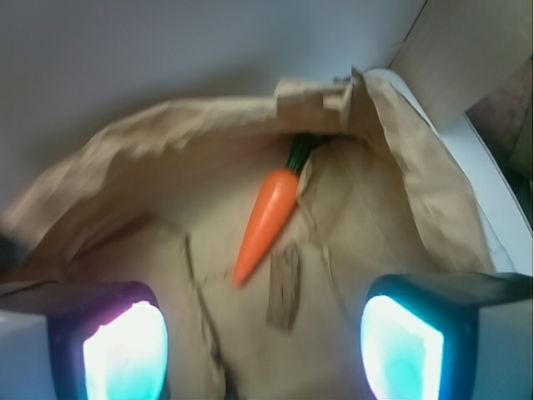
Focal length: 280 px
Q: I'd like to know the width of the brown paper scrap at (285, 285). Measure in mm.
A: Approx. 23 mm.
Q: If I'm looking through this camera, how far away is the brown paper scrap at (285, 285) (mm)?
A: Approx. 207 mm.
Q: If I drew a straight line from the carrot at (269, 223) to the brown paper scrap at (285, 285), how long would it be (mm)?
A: Approx. 48 mm.
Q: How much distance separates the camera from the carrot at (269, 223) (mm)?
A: Approx. 210 mm.
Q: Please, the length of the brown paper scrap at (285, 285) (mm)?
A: Approx. 63 mm.
